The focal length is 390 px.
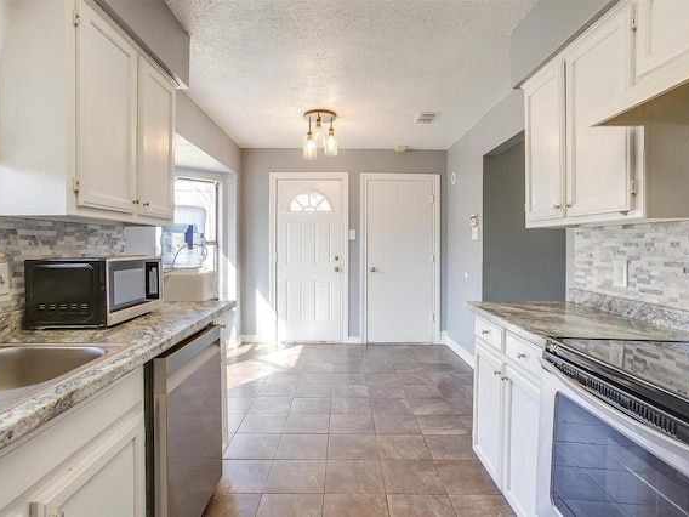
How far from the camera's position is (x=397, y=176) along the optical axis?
15.5ft

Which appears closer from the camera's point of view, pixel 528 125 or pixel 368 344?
pixel 528 125

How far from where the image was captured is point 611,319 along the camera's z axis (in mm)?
1640

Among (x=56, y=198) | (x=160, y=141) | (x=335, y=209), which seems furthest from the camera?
(x=335, y=209)

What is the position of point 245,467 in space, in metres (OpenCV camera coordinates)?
(-0.55, 1.16, 2.15)

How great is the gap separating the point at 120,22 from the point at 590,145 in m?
1.98

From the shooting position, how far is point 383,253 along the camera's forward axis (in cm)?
472

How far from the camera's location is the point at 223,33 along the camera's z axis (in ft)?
7.34

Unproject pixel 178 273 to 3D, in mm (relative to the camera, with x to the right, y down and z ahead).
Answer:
(-1165, 107, 2752)

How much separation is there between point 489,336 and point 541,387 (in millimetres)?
557

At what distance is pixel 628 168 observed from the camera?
1360 mm

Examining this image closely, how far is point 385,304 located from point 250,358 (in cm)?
170

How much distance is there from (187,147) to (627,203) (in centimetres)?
320

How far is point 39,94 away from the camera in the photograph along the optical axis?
1.33m

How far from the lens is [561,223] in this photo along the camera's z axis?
180 centimetres

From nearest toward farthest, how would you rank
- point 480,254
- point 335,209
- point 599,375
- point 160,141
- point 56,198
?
point 599,375 → point 56,198 → point 160,141 → point 480,254 → point 335,209

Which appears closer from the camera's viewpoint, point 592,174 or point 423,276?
point 592,174

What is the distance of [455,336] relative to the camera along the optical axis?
14.4 ft

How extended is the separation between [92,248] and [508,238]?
3284 millimetres

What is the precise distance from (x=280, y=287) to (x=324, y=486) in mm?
2974

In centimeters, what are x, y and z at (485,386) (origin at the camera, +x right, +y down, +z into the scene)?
(72, 65, 195)

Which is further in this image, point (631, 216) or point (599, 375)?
point (631, 216)

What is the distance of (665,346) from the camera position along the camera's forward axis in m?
1.21
